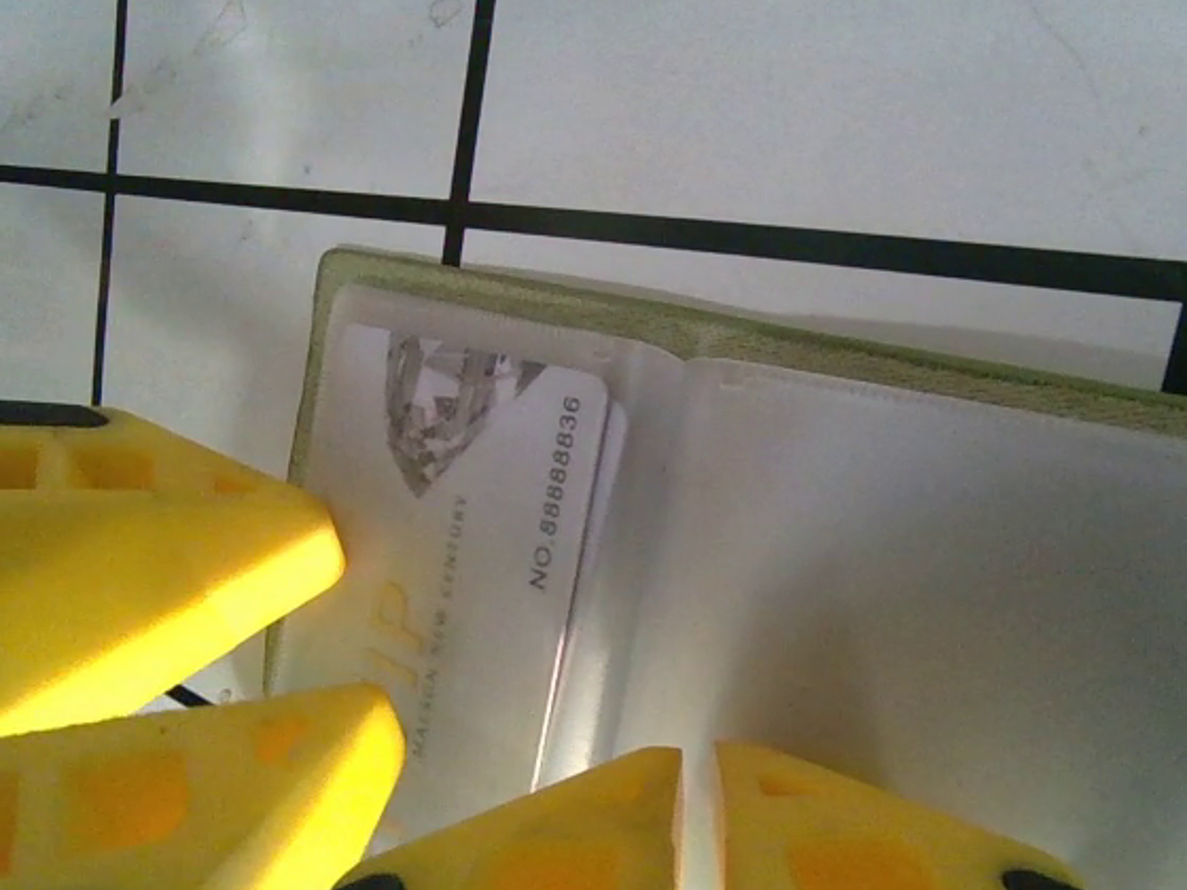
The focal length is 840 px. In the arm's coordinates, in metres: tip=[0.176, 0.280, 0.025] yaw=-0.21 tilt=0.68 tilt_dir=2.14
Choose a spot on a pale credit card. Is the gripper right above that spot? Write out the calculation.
Pale credit card: pixel (454, 456)
Where the gripper would land: (740, 761)
Offset right in the picture ~ -0.041 m
Offset up in the picture ~ 0.039 m
Picture right, in the arm's axes = (cos(yaw), sin(yaw)) = (cos(-0.21), sin(-0.21)) = (0.978, -0.208)
Picture up, in the arm's axes = (-sin(yaw), cos(yaw)) = (0.208, 0.978)
Move = offset right * picture right + offset up * picture up = -0.041 * (0.978, -0.208) + 0.039 * (0.208, 0.978) = (-0.032, 0.047) m
New position = tip + move = (0.176, 0.280) + (-0.032, 0.047) = (0.144, 0.327) m
Length of the move = sqrt((-0.032)**2 + 0.047**2) = 0.057 m
Lined up (within 0.02 m)? 0.057 >= 0.02, so no
